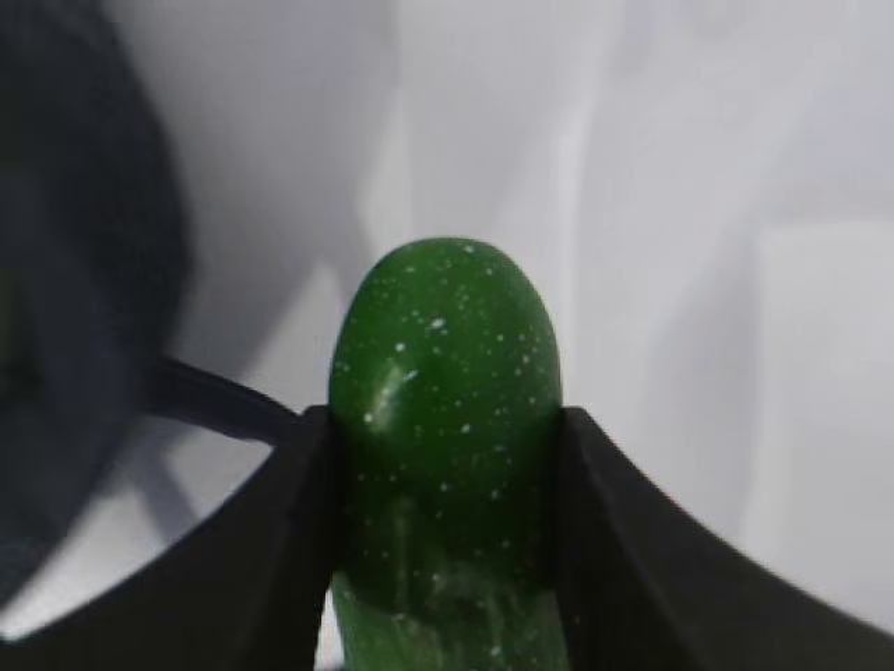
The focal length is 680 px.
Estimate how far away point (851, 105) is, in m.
0.18
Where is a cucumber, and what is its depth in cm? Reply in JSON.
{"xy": [444, 383], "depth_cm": 10.2}
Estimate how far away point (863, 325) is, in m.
0.18
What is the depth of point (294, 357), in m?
0.24
